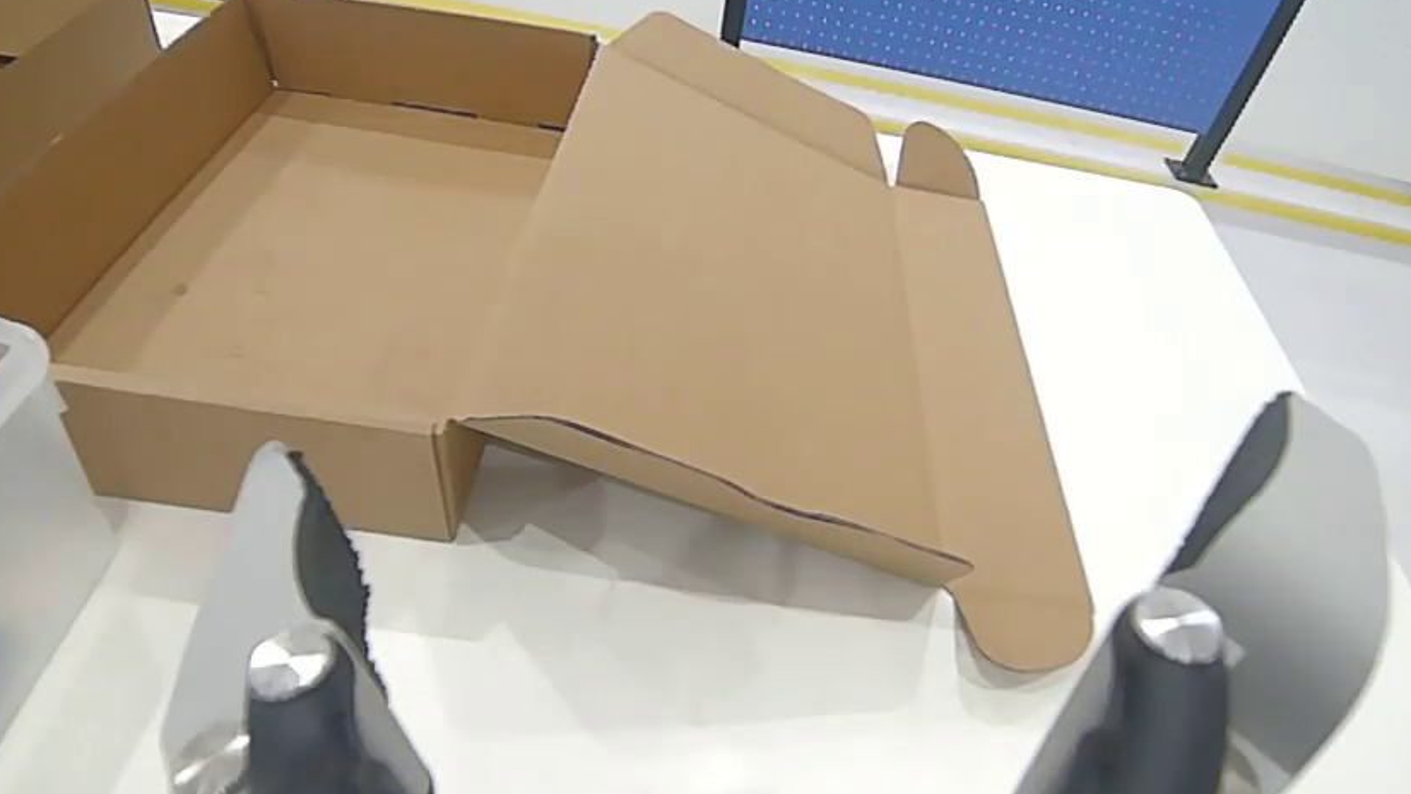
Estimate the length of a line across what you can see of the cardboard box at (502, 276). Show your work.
Actual span ~ 47.7 cm
Endpoints: (7, 182), (1028, 377)
Span in the image = sqrt((1028 - 7)**2 + (377 - 182)**2) = 1039 px
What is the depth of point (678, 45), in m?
0.502
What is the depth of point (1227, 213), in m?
2.260
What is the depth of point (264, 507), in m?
0.099
